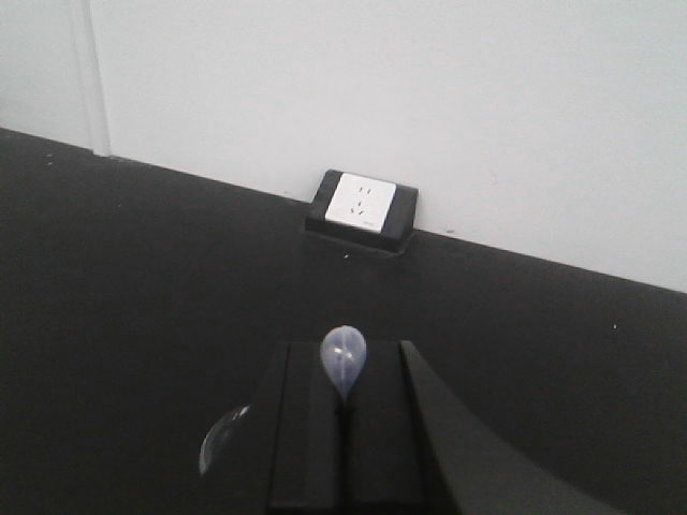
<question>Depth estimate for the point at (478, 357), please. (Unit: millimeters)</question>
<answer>The distance from the camera to the point at (478, 357) is 579 mm.</answer>
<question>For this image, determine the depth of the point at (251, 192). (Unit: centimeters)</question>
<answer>The camera is separated from the point at (251, 192) by 88.7 cm.</answer>
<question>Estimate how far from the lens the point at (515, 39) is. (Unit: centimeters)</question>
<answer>From the lens, the point at (515, 39) is about 66.2 cm away.</answer>
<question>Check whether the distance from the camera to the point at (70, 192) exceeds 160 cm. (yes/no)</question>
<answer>no</answer>
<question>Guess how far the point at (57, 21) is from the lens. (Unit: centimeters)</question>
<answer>The range from the camera to the point at (57, 21) is 87.8 cm.</answer>
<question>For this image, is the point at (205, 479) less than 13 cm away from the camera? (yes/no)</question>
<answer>yes</answer>
